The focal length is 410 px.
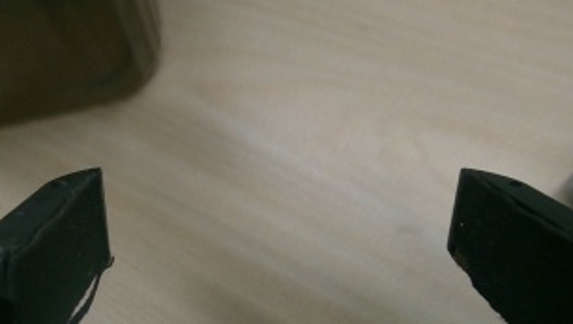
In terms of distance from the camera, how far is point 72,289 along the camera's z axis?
0.073m

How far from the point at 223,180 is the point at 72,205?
7.9 cm

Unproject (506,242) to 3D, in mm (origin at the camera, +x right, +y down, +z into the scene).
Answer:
(41, 15, 81)

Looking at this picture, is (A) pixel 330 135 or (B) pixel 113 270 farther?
(A) pixel 330 135

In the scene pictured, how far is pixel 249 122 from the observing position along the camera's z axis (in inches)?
6.32

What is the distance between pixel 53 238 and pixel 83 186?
0.014 m

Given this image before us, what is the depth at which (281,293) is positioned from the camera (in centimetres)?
13.1

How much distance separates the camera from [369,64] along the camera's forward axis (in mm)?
173

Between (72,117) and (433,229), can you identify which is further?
(72,117)

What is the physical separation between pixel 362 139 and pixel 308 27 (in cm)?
6.1

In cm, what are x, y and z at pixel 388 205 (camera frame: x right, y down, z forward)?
(3.5, 1.5, 14.5)

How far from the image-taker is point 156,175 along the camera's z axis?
150mm

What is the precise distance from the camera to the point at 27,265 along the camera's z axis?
0.191ft

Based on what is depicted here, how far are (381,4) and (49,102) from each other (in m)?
0.153

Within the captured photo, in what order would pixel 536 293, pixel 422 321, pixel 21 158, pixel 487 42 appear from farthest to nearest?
1. pixel 487 42
2. pixel 21 158
3. pixel 422 321
4. pixel 536 293

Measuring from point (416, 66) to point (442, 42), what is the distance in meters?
0.018

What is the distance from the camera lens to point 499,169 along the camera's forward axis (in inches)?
5.93

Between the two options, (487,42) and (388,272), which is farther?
(487,42)

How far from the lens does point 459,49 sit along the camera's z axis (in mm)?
176

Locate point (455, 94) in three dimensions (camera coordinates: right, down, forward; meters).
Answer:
(0.065, -0.026, 0.165)

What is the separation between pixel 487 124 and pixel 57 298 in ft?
0.496

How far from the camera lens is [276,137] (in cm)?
15.7

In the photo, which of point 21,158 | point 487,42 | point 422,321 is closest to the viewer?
point 422,321
